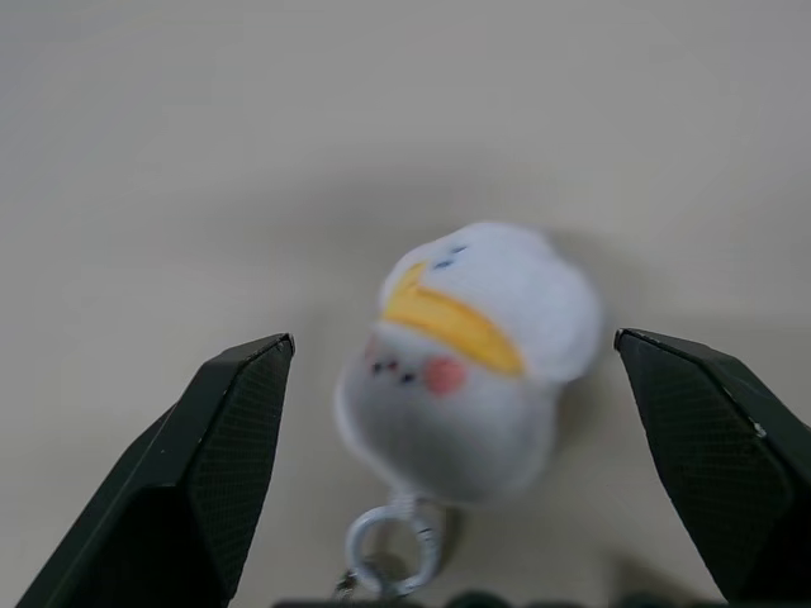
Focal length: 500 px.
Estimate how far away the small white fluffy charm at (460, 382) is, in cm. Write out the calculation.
Physical size: about 6.5 cm
Edge pixels: (410, 494), (529, 230)
Size in pixels = sqrt((529 - 410)^2 + (494 - 230)^2) = 290 px
Distance = focal length * physical size / size in pixels = 500 * 6.5 / 290 = 11.2 cm
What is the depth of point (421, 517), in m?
0.11
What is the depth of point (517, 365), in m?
0.10
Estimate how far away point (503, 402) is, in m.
0.10
